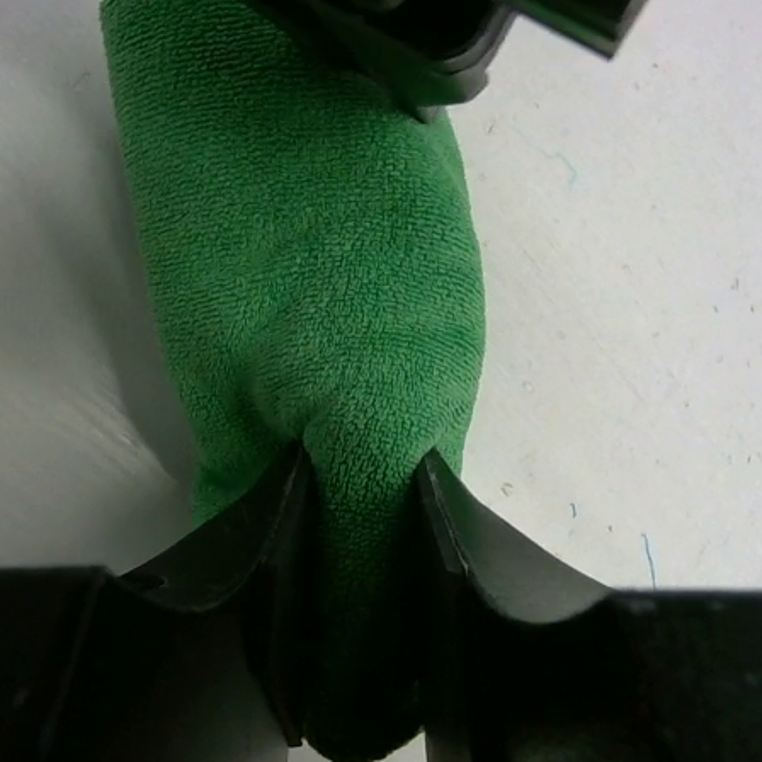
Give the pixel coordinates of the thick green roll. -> (307, 267)
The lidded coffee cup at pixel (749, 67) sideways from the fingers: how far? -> The camera can't see the lidded coffee cup from here.
